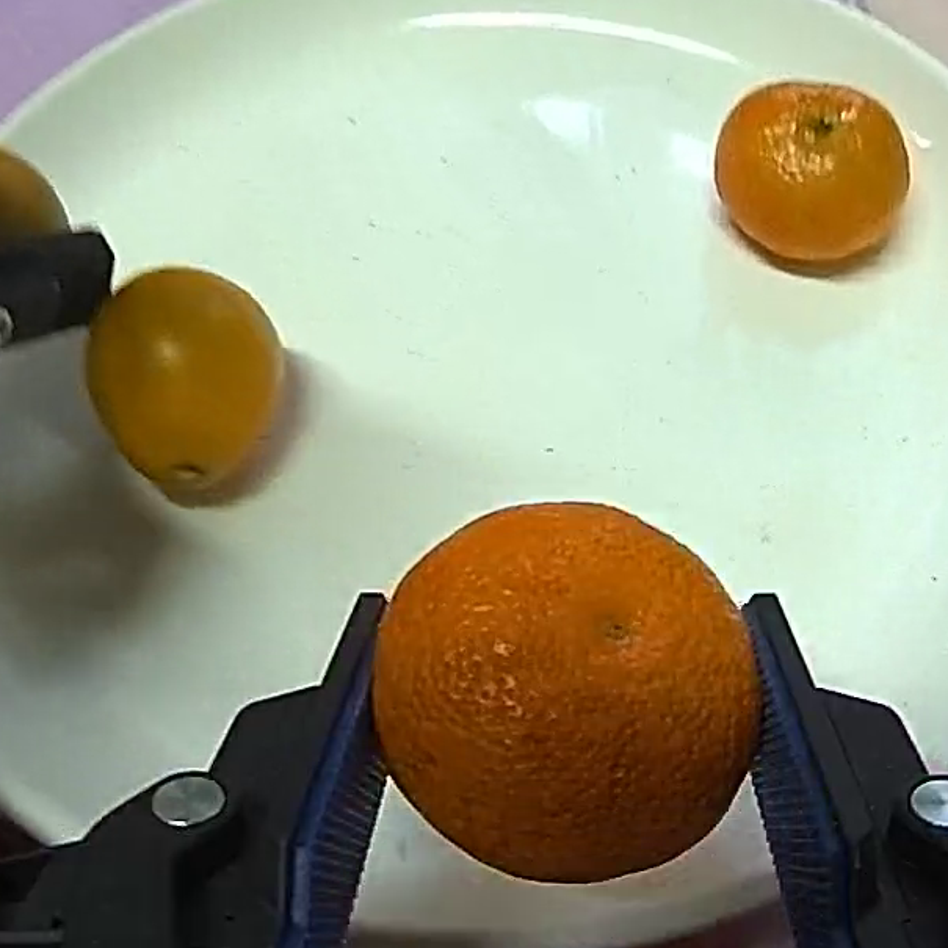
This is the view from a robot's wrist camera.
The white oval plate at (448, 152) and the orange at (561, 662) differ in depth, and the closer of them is the orange.
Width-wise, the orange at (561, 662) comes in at 4.0 centimeters.
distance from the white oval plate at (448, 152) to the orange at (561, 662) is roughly 17.2 centimeters
